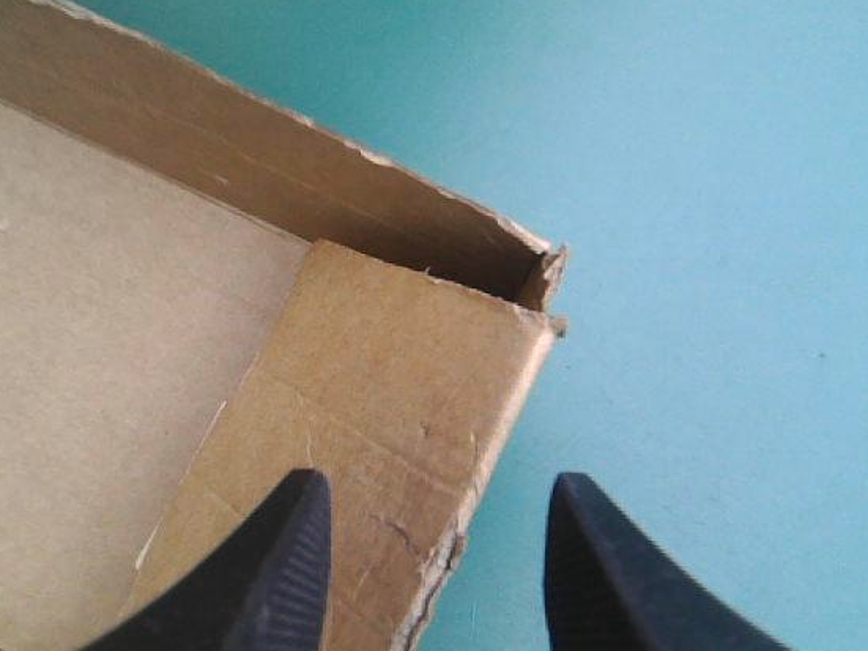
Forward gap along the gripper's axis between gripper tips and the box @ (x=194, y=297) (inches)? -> 6.5 inches
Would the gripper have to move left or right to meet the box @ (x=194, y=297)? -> left
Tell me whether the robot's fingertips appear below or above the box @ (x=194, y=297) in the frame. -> below
